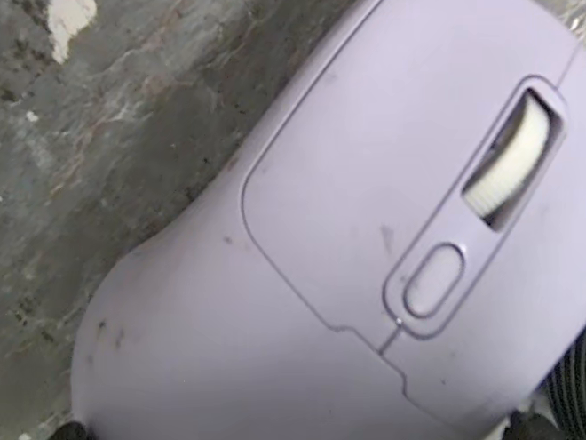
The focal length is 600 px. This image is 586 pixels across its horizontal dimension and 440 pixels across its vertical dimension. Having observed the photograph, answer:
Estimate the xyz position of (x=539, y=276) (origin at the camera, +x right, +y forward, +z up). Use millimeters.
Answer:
(34, 83, -7)

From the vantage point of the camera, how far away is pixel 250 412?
84mm

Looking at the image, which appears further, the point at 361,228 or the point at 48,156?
the point at 48,156

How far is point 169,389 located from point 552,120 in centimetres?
6.3

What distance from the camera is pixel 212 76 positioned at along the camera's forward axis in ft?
0.354

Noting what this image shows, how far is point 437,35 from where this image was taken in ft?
0.259

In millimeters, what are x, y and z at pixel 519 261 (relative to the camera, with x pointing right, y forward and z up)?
(31, 82, -5)

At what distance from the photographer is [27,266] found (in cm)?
11.8

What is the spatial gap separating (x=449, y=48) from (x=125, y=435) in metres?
0.067

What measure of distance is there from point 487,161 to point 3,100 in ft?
0.280

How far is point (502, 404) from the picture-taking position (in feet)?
0.284

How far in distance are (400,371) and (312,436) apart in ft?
0.048

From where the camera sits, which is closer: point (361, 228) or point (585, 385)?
point (361, 228)

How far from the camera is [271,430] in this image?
0.085m

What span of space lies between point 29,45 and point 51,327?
0.168 feet

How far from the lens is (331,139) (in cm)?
7.8

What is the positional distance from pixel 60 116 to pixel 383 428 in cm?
7.4

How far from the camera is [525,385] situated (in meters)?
0.087

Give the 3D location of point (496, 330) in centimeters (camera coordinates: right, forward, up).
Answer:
(2.8, 8.3, -1.3)

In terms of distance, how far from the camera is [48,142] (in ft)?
0.364

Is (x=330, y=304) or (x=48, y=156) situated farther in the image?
(x=48, y=156)
